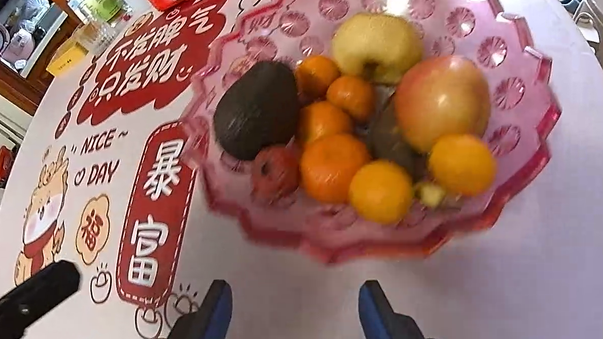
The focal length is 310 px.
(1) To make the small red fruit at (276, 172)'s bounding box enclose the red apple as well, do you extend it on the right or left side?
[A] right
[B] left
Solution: [A]
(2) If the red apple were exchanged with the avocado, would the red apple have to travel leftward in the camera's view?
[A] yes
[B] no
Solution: [A]
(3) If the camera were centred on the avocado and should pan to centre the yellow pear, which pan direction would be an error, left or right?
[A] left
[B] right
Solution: [A]
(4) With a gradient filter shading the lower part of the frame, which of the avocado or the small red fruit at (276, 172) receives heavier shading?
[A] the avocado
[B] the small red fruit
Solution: [B]
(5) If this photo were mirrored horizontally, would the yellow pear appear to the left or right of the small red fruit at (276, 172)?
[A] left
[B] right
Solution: [A]
